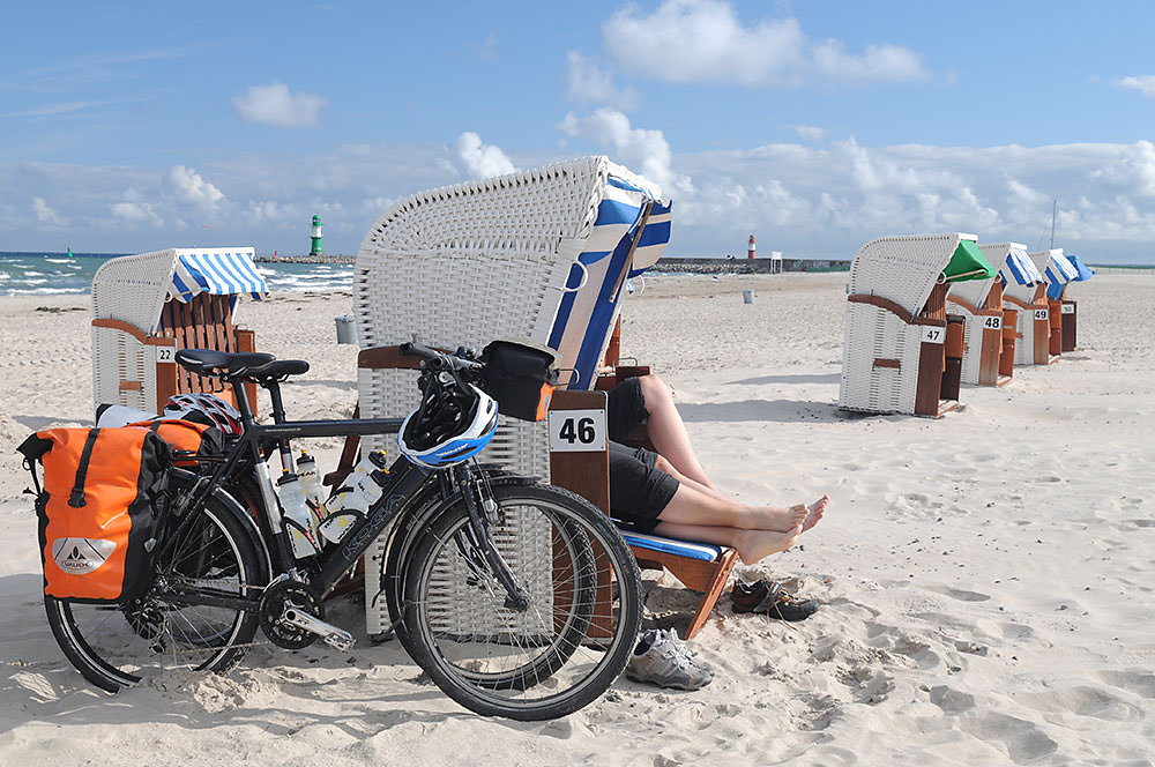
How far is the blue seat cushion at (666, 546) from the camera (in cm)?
355.1
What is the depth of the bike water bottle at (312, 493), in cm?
319.7
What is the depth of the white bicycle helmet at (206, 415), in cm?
333.4
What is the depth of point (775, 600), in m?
3.893
